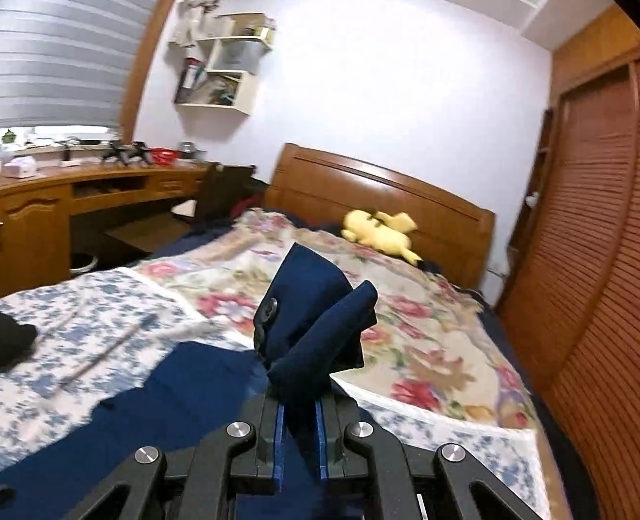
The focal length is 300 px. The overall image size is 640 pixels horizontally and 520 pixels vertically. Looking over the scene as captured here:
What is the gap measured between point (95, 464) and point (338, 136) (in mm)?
1970

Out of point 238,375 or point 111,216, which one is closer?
point 238,375

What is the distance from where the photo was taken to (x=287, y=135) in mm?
1922

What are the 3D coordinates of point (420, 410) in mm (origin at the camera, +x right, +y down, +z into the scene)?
(241, 344, 620)

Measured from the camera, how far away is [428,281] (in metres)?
1.58

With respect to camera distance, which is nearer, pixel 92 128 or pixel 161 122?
pixel 92 128

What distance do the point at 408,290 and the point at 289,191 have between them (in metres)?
0.97

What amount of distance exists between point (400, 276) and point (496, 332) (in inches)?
22.48

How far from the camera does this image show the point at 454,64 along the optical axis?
1580 millimetres

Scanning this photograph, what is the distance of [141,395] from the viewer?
0.42 m

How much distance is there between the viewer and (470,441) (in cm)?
53.3

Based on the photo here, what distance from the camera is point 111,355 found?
491 mm

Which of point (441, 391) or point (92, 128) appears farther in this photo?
point (92, 128)

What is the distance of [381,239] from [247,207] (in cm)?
79.4

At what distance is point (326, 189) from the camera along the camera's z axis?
73.38 inches

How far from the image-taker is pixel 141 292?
2.498 feet

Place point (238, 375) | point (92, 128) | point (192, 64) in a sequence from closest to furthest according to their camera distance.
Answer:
point (238, 375), point (92, 128), point (192, 64)

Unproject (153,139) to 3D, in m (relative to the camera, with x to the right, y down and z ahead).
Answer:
(-1.114, -0.868, 1.750)

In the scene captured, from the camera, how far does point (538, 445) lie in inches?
19.11

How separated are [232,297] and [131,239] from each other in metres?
0.78

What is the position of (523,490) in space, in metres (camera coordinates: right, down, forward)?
(0.424, 0.433, 0.369)

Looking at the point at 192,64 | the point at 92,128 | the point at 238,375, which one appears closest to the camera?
the point at 238,375

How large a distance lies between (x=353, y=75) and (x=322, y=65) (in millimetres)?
220
